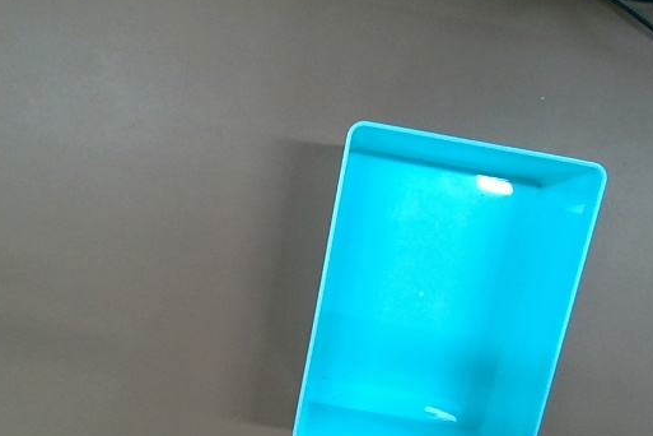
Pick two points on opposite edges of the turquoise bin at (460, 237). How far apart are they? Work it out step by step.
Physical span: about 25.3 cm
Opposite edges: (321, 282), (565, 326)
Span in the image = sqrt((565 - 321)^2 + (326 - 282)^2) = 248 px
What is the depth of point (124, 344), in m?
0.58
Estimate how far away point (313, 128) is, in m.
0.54
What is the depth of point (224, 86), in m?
0.53
